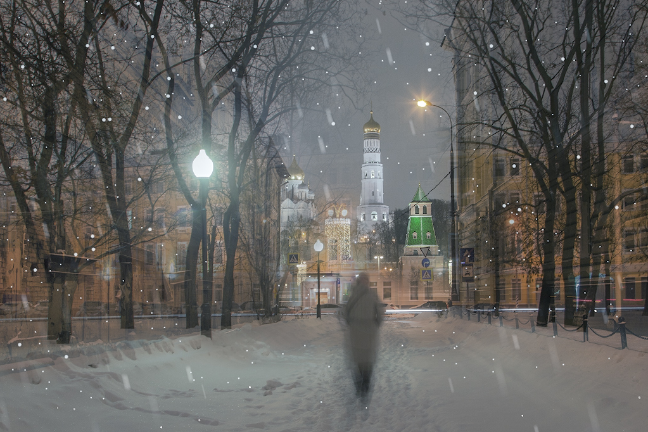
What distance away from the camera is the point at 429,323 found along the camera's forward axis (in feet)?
122

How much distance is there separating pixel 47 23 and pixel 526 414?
10.2 meters

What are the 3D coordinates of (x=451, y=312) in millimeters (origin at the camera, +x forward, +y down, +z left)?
(38515, 6291, -8174)

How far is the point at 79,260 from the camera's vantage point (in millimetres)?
11513

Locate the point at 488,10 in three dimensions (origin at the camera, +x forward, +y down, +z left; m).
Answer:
(17.78, -6.17, -4.86)

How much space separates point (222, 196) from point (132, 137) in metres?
9.80

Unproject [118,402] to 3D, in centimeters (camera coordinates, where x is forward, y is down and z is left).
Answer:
(723, 242, 266)

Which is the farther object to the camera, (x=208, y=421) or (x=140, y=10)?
(x=140, y=10)

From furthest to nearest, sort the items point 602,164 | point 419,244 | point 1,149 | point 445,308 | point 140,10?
1. point 419,244
2. point 445,308
3. point 602,164
4. point 140,10
5. point 1,149

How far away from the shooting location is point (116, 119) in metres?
12.0

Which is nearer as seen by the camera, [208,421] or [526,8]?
[208,421]

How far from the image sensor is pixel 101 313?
14006mm

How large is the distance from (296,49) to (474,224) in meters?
25.3

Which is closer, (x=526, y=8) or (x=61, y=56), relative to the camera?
(x=61, y=56)

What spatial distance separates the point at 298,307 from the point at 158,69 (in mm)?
45749

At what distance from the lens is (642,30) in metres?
14.0

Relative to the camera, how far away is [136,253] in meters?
14.7

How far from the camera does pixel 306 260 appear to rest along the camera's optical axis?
185 ft

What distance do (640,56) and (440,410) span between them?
10.5 meters

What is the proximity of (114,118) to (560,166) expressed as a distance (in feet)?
39.2

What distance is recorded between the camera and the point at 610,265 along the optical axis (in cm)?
1862

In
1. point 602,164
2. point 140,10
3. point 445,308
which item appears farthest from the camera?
point 445,308

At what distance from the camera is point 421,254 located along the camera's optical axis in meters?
80.0
